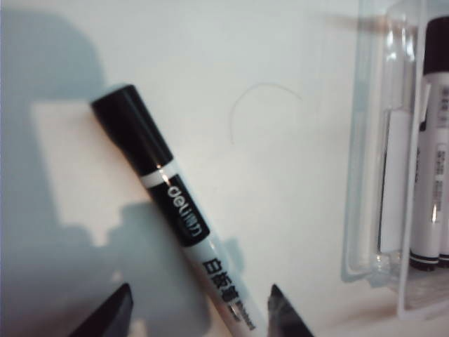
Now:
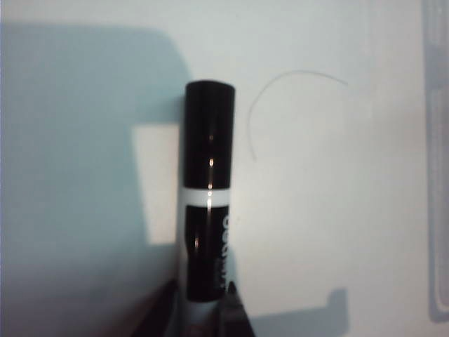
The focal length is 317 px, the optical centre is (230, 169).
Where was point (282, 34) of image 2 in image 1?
[235, 70]
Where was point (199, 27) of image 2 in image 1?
[181, 55]
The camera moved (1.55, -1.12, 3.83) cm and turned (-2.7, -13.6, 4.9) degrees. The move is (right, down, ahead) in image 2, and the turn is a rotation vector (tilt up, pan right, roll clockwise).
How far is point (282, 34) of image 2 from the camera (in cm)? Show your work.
Same point in image 1: (235, 70)
Lens distortion: small
Corrected for the turn = (235, 70) rotated by (2.7, 13.6, -4.9) degrees = (303, 47)
Disparity in x = 303 - 282 = 21 px
Pixels from centre = 303 - 230 = 73 px
Depth = (focal length * move right - pixels from centre * move ahead) / disparity = (317 * 1.55 - 73 * 3.83) / 21 = (491.35 - 279.59) / 21 = 211.76 / 21 = 10.1 cm
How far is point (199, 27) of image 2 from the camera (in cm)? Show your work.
Same point in image 1: (181, 55)
Lens distortion: small
Corrected for the turn = (181, 55) rotated by (2.7, 13.6, -4.9) degrees = (246, 41)
Disparity in x = 246 - 199 = 47 px
Pixels from centre = 246 - 230 = 16 px
Depth = (focal length * move right - pixels from centre * move ahead) / disparity = (317 * 1.55 - 16 * 3.83) / 47 = (491.35 - 61.28) / 47 = 430.07 / 47 = 9.2 cm
